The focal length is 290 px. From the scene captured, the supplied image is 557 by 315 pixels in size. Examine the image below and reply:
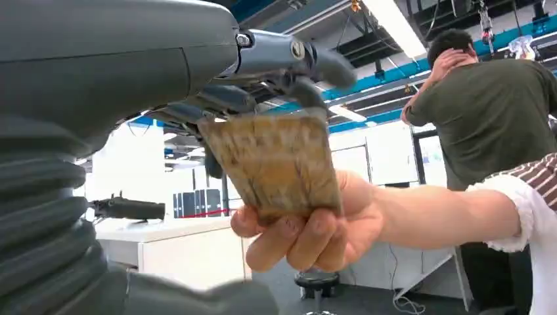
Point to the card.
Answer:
(276,167)

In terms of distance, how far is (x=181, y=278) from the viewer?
44.0 cm

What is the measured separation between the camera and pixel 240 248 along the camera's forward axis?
0.520m
